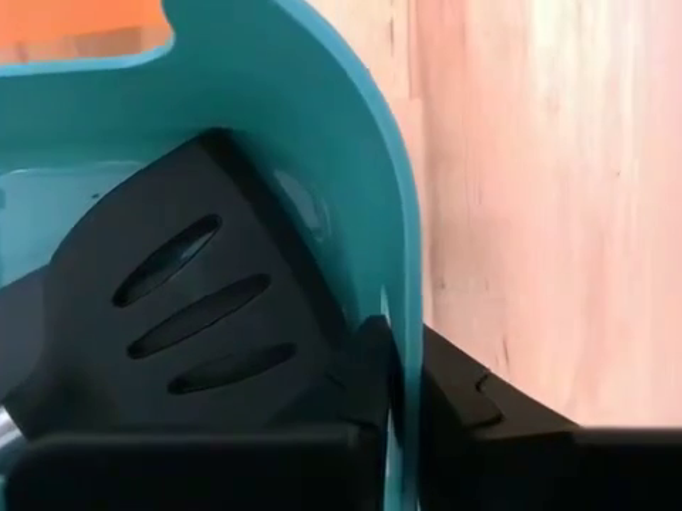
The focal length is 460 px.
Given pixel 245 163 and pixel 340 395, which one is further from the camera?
pixel 245 163

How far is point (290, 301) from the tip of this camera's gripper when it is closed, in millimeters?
49

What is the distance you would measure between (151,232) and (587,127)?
0.17m

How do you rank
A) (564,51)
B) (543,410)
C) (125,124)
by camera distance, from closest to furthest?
(543,410), (125,124), (564,51)

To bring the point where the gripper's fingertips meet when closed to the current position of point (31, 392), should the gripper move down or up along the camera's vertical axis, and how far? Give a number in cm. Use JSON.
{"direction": "down", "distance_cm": 2.5}

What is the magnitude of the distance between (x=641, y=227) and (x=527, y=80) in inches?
3.14

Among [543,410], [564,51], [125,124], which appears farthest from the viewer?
[564,51]

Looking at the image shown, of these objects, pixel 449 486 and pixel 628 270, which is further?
pixel 628 270

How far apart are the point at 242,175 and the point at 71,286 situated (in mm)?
69

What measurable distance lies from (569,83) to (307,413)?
0.18 m

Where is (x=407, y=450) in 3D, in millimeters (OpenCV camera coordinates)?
(12, 34, 80)

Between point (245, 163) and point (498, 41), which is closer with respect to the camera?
point (245, 163)

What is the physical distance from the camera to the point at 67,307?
0.15 meters

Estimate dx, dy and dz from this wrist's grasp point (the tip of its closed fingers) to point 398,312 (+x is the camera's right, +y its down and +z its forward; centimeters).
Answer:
(-0.1, -0.9, -1.8)

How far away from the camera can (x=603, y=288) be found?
19.7cm

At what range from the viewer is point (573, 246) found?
0.639ft

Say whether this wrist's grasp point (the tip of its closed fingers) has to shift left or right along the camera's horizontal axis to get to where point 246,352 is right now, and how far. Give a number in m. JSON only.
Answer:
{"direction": "left", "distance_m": 0.043}

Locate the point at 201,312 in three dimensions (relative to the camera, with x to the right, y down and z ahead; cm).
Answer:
(-4.6, 1.9, 15.1)

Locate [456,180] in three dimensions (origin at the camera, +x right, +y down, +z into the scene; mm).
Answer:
(49, -31, 192)

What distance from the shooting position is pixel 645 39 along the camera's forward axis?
0.18 meters

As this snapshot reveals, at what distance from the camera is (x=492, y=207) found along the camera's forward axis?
7.61 inches

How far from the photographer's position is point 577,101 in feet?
0.61

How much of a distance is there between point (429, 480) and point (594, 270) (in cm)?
15.7

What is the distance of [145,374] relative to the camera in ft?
0.49

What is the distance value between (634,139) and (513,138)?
0.166 ft

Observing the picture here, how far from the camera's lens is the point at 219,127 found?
6.42 inches

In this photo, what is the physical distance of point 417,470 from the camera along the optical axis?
0.08 metres
